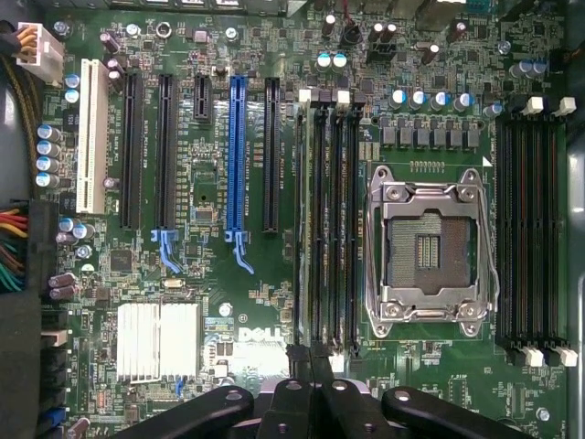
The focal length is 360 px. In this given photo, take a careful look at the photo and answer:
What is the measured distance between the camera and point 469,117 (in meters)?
0.223

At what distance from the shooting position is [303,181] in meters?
0.215

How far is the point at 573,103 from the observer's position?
0.207 meters

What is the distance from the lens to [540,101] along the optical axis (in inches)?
8.10

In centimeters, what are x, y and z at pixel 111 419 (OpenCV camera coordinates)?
(-10.5, 11.4, 20.7)

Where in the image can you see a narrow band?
[330, 219]

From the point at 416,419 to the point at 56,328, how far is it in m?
0.200

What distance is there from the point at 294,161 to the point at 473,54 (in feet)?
0.435

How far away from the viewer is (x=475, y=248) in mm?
219

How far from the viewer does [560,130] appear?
0.737 ft

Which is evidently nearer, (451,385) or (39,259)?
(39,259)

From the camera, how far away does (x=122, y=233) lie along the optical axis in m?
0.211

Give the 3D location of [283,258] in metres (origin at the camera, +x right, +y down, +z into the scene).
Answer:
(-0.005, 0.021, 0.214)

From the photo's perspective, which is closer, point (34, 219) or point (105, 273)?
point (34, 219)

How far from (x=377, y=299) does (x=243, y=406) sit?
134 mm

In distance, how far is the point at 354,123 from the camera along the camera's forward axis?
0.215 m

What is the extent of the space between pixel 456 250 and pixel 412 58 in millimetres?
122
